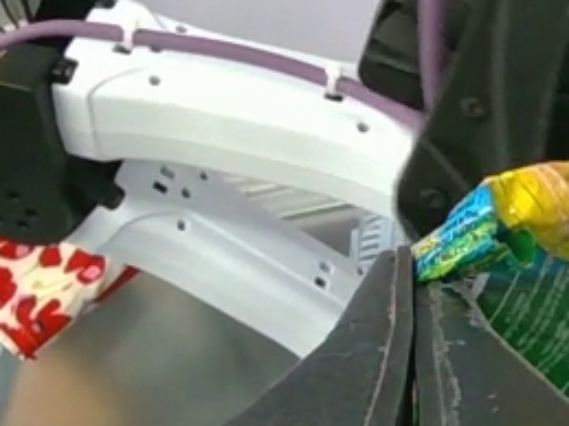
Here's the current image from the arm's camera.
the spot at pixel (x=86, y=115) depth from viewpoint (centimetres) ... 43.9
shallower of the spot at pixel (x=376, y=308) and the spot at pixel (x=244, y=5) ... spot at pixel (x=376, y=308)
estimated 3D distance, the spot at pixel (x=376, y=308) to the spot at pixel (x=244, y=5) (centimetres) ... 70.0
the spot at pixel (x=42, y=271) depth from viewpoint (centimetres) ... 90.4
the spot at pixel (x=563, y=236) z-depth (centimetres) ... 13.9
